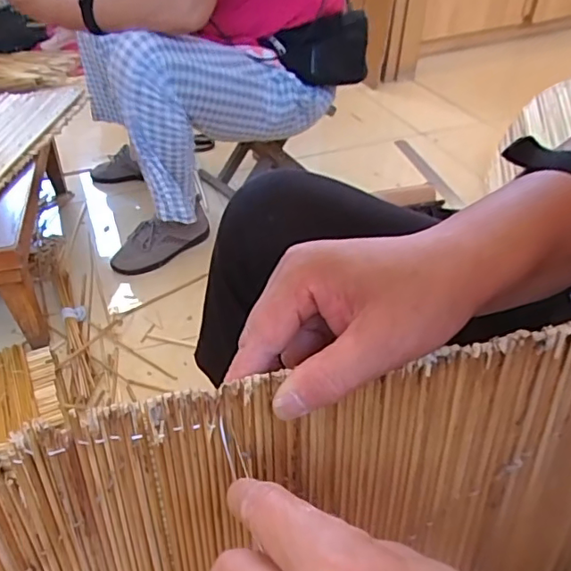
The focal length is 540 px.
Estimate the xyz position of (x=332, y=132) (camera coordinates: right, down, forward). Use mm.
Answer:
(98, -408, 1575)

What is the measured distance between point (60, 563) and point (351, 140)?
143.9 cm

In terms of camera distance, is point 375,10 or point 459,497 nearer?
point 459,497

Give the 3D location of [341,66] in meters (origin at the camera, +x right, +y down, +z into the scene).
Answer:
(0.083, -0.407, 1.104)

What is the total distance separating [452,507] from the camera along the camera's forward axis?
31.0 centimetres

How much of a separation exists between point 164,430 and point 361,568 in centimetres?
11.7

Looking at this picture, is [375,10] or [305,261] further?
[375,10]

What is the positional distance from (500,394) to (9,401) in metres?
0.762

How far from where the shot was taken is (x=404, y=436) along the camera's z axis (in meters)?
0.278

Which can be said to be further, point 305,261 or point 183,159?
point 183,159

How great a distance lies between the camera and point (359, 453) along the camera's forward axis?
10.85 inches

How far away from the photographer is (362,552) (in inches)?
6.19

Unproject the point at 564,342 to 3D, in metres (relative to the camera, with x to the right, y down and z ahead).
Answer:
(0.117, 0.027, 0.275)

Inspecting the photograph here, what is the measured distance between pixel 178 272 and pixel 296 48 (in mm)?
461

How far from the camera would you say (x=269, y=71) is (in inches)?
39.90

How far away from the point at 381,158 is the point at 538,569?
126.5 cm

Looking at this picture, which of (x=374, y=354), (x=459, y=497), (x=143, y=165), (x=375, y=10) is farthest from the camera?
(x=375, y=10)

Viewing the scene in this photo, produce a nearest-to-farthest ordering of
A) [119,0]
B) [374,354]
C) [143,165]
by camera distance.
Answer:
[374,354], [119,0], [143,165]

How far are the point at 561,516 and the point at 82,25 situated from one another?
35.18 inches

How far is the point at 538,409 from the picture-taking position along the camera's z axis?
0.291 metres

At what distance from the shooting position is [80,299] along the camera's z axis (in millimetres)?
1037

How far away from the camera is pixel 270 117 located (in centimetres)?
105.8

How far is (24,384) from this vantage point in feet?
2.687
